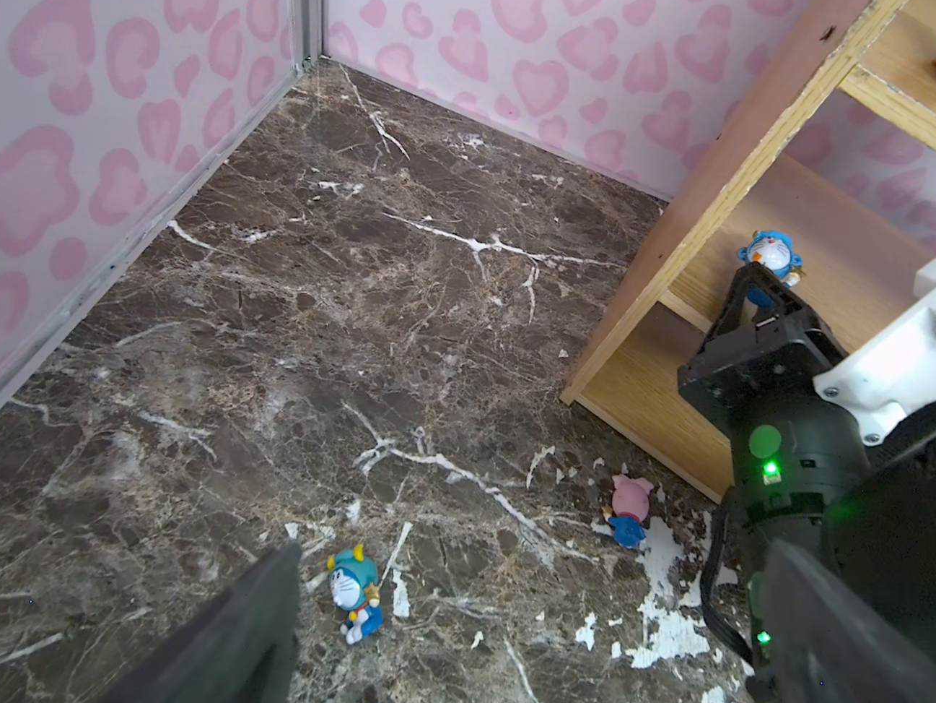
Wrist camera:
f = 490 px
The lateral correction needed for the small pink toy seen at (628, 510) is to the right.
The left/right gap between the gripper fingers and the blue-white toy seen at (354, 571) measures 0.112 metres left.
Relative to the camera, the blue-white toy seen at (354, 571) sits at a depth of 0.303 metres.
The approach-axis offset between the TCP and the small pink toy seen at (628, 510) is 0.212 metres.
